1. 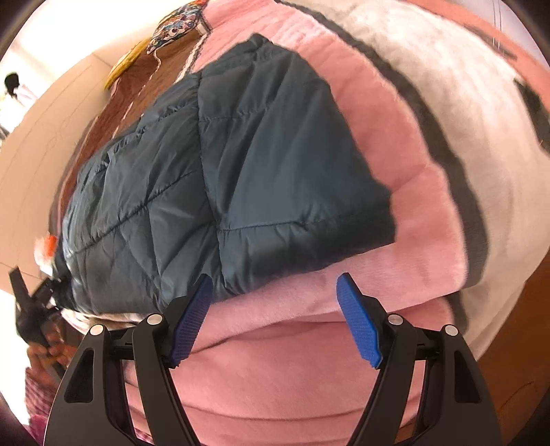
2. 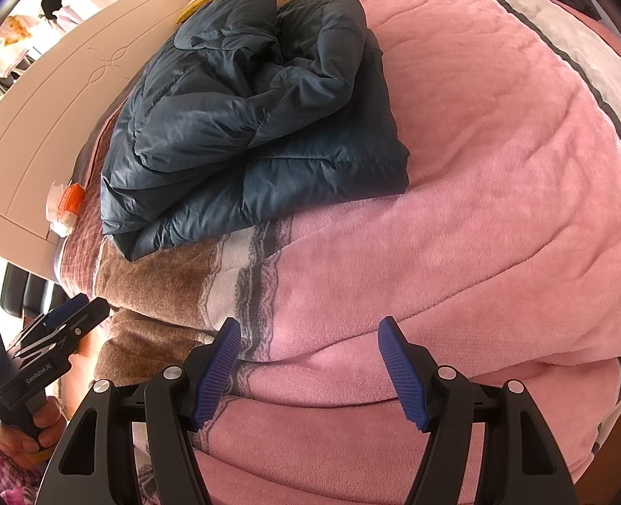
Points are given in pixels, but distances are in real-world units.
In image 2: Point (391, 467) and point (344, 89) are 17.6 centimeters apart.
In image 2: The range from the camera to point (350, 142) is 13.6 centimeters.
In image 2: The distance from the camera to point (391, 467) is 8.6 centimeters.
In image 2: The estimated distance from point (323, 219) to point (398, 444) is 14.9 centimeters.
